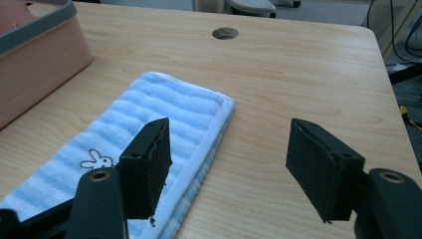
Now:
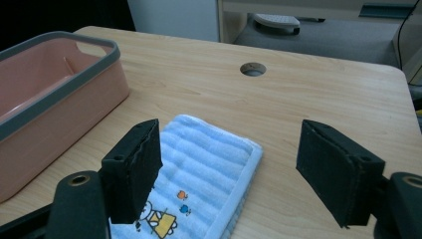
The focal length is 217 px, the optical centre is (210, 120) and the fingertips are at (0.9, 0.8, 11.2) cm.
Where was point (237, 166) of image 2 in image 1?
[206, 117]
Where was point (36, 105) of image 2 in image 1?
out of view
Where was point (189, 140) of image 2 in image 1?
[156, 97]
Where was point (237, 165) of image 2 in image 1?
[207, 116]
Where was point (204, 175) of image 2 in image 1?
[171, 128]
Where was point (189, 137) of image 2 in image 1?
[156, 94]
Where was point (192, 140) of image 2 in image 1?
[159, 96]
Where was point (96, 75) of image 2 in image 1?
[46, 31]
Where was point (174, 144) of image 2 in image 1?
[139, 101]
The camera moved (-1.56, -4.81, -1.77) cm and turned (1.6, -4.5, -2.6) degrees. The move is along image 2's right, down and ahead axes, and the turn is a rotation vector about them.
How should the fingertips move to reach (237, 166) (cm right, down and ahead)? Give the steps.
Same point in image 1: (206, 117)
Lens distortion: small
Corrected for the turn = (206, 117) rotated by (-1.6, 4.5, 2.6) degrees = (223, 123)
Shift in y = 123 - 166 = -43 px
Pixels from centre = 123 - 120 = 3 px
Depth = (focal length * move down - pixels from centre * move ahead) / shift = (217 * (-4.81) - 3 * (-1.77)) / (-43) = (-1043.77 - (-5.31)) / (-43) = -1038.46 / (-43) = 24.2 cm
Right of the camera = (x - centre x) * depth / focal length = (237 - 210) * 24.2 / 217 = 3.0 cm
Down from the camera = (y - centre y) * depth / focal length = (166 - 120) * 24.2 / 217 = 5.1 cm
From the fingertips = (right, down, depth) - fingertips = (3.0, 5.1, 24.2) - (0.9, 0.8, 11.2) = (2.1, 4.3, 13.0) cm
If I closed now, would that point be between the fingertips? no
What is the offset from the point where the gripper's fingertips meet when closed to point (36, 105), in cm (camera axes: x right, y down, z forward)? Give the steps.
Same point in image 1: out of view, so can't triangulate
Estimated depth ≈ 24.3 cm
Right of the camera ≈ -19.7 cm
Down from the camera ≈ -1.7 cm
From the fingertips = (right, down, depth) - fingertips = (-19.7, -1.7, 24.3) - (0.9, 0.8, 11.2) = (-20.6, -2.5, 13.1) cm
If I closed now, would that point be between the fingertips? no
